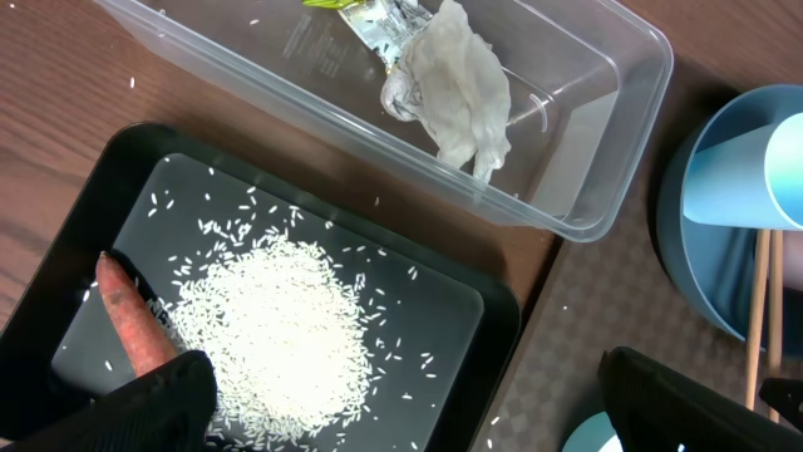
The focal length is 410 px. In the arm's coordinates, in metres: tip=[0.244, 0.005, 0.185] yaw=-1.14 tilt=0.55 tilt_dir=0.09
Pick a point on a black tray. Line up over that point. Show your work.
Black tray: at (456, 319)
Where the gripper would land: (346, 290)
Offset right in the picture ≈ 0.080 m
Offset up in the picture ≈ -0.022 m
Picture right, in the arm's axes = (cos(yaw), sin(yaw)) = (cos(-1.14), sin(-1.14)) = (0.418, -0.909)
Picture up, in the arm's axes = (-sin(yaw), cos(yaw)) = (0.909, 0.418)
Move = offset right · picture right + offset up · picture up = 0.080 · (0.418, -0.909) + (-0.022) · (0.909, 0.418) = (0.013, -0.082) m
Goal = tip + move = (0.244, 0.005) + (0.013, -0.082) = (0.257, -0.077) m
Length of the move = √(0.013² + (-0.082)²) = 0.083 m
Already lined up (within 0.02 m)? 0.083 ≥ 0.02, so no
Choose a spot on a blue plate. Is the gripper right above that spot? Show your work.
Blue plate: at (707, 251)
Where the gripper would land: (346, 290)
Offset right in the picture ≈ 0.296 m
Offset up in the picture ≈ 0.029 m
Picture right, in the arm's axes = (cos(yaw), sin(yaw)) = (cos(-1.14), sin(-1.14)) = (0.418, -0.909)
Picture up, in the arm's axes = (-sin(yaw), cos(yaw)) = (0.909, 0.418)
Move = offset right · picture right + offset up · picture up = 0.296 · (0.418, -0.909) + 0.029 · (0.909, 0.418) = (0.150, -0.257) m
Goal = tip + move = (0.244, 0.005) + (0.150, -0.257) = (0.394, -0.252) m
Length of the move = √(0.150² + (-0.257)²) = 0.298 m
Lined up (within 0.02 m)? 0.298 ≥ 0.02, so no
